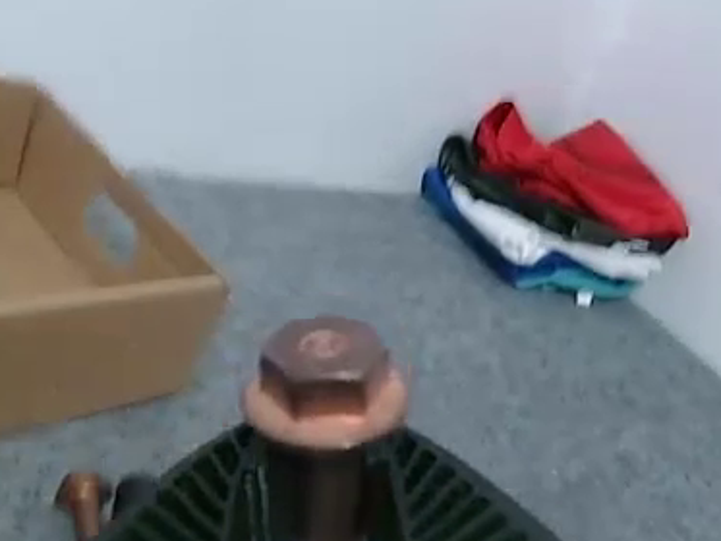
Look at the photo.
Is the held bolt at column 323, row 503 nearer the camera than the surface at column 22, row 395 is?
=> Yes.
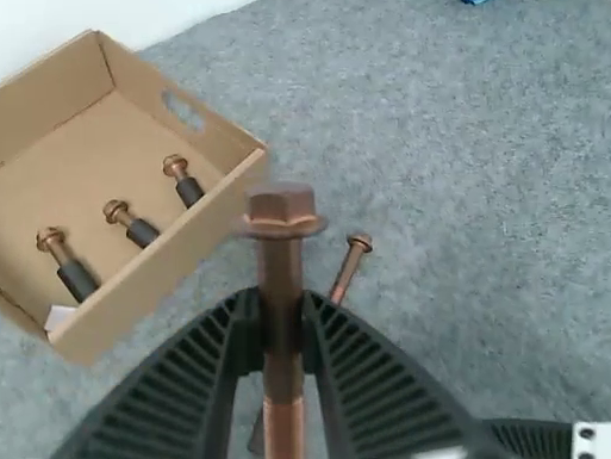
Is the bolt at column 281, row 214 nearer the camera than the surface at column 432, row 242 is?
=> Yes.
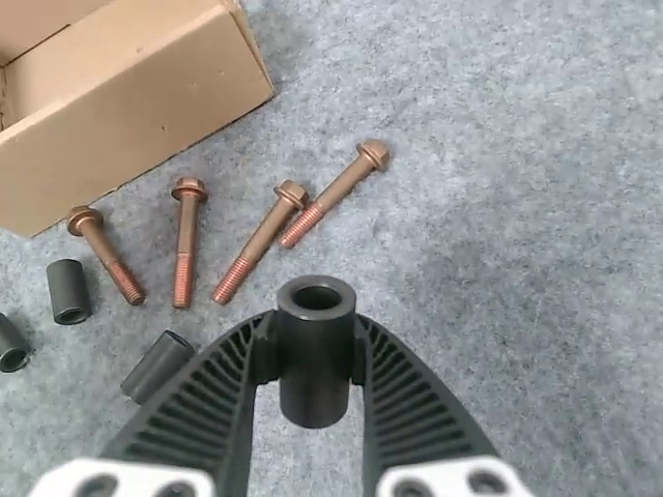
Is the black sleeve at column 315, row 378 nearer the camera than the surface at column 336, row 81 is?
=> Yes.
